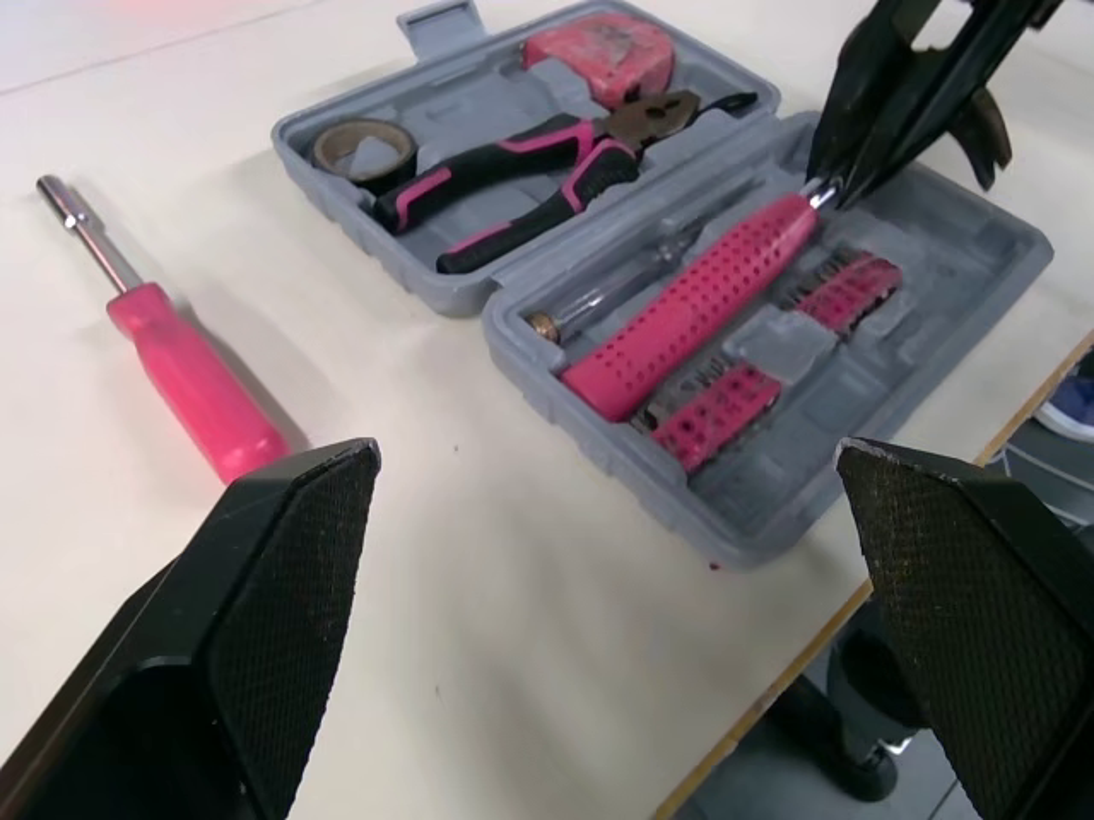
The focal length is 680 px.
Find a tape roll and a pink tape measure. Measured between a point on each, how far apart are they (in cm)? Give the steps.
Tape roll: at (356, 144), depth ≈ 28.2 cm
Pink tape measure: at (599, 41), depth ≈ 31.7 cm
Offset across the image ≈ 12.2 cm
Depth offset = 31.7 - 28.2 = 3.5 cm
Total distance = √(offset across the image² + depth offset²) = √(12.2² + 3.5²) = 12.7 cm
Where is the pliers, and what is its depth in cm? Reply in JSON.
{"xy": [515, 171], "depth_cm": 27.5}
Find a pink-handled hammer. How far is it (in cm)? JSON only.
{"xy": [693, 308], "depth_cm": 22.5}
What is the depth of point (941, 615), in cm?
7.7
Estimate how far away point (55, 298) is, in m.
0.236
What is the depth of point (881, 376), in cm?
22.5
